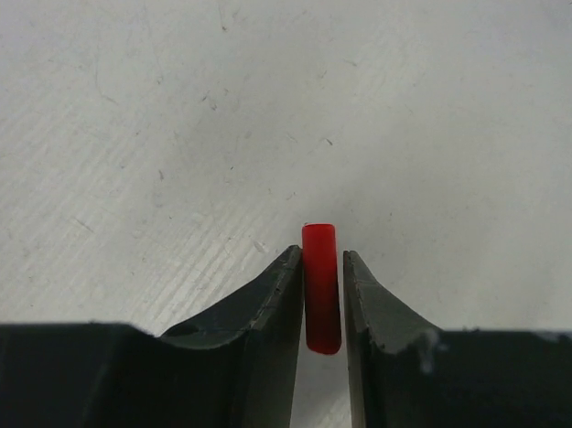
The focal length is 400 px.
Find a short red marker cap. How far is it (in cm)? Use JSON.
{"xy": [320, 291], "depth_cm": 13.8}
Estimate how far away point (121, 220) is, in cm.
15.9
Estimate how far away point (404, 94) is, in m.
0.180
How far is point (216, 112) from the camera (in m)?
0.169
